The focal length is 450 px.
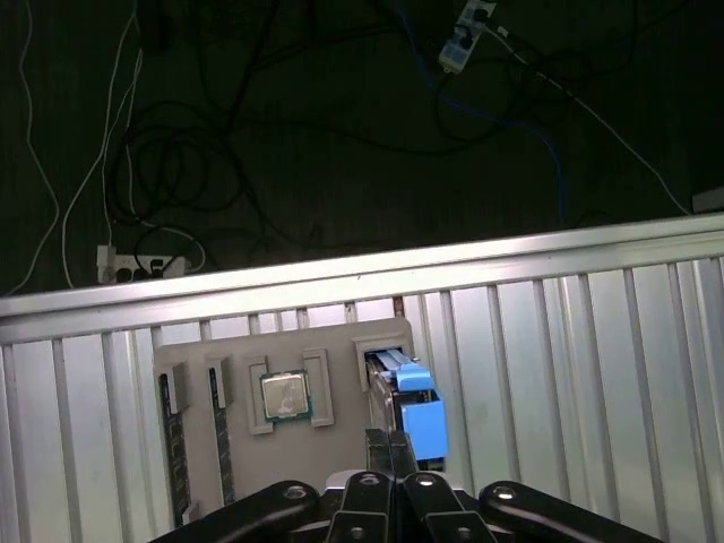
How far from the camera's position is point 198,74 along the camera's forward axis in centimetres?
119.7

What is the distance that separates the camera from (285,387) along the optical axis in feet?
1.126

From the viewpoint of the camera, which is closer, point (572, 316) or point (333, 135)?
point (572, 316)

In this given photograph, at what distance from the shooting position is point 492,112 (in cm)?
121.7

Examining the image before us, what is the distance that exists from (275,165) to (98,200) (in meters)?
0.485

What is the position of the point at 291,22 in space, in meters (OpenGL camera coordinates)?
(-0.191, 0.688, -1.196)

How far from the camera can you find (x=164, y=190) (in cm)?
119.2

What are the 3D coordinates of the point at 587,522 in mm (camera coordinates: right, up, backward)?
(50, -54, -97)

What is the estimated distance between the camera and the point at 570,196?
1.222 meters

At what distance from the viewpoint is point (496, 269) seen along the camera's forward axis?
37.4 cm

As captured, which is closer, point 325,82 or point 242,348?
point 242,348

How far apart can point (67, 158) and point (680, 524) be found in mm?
1447

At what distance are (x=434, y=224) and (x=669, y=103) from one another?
750mm

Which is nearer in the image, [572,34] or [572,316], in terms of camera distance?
[572,316]

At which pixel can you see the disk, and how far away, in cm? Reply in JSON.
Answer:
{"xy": [419, 424], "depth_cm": 20.8}

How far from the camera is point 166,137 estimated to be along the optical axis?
119.6 cm

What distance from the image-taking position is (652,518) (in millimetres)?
371

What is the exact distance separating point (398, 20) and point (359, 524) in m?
1.347
